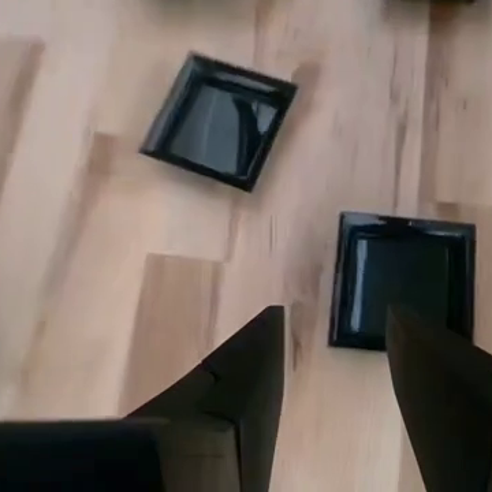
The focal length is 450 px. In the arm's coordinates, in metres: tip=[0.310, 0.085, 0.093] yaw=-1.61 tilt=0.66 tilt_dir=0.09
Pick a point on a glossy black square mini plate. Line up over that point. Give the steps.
Glossy black square mini plate: pixel (219, 118)
Going straight down, the gripper lands at: (343, 348)
Offset right in the image ≈ -0.063 m
Offset up in the image ≈ 0.119 m
Image right, in the arm's axes = (cos(yaw), sin(yaw)) = (cos(-1.61), sin(-1.61)) = (-0.039, -0.999)
Image up, in the arm's axes = (-sin(yaw), cos(yaw)) = (0.999, -0.039)
Move = offset right * image right + offset up * image up = -0.063 * (-0.039, -0.999) + 0.119 * (0.999, -0.039) = (0.121, 0.058) m
New position = tip + move = (0.310, 0.085) + (0.121, 0.058) = (0.431, 0.143) m
Length of the move = sqrt(0.121^2 + 0.058^2) = 0.134 m
Lined up before moving (within 0.02 m)? 0.134 >= 0.02, so no
